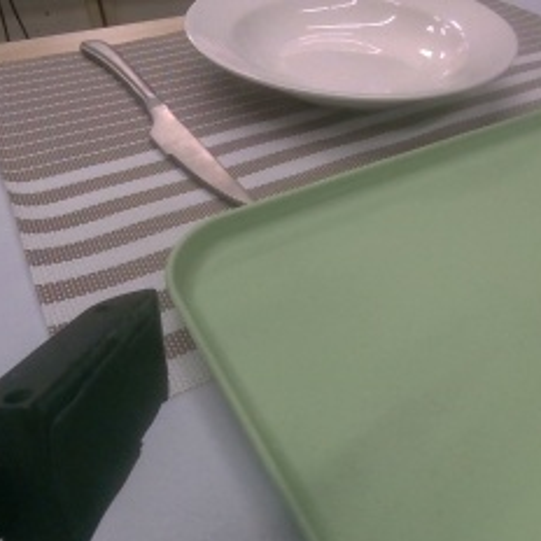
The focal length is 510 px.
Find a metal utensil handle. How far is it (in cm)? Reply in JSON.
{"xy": [96, 50], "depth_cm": 34.5}
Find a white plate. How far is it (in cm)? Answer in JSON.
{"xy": [353, 52], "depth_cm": 36.1}
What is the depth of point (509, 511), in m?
0.150
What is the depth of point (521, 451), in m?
0.163
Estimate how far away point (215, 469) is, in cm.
15.6
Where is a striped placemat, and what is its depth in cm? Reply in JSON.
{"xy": [110, 204], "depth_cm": 23.9}
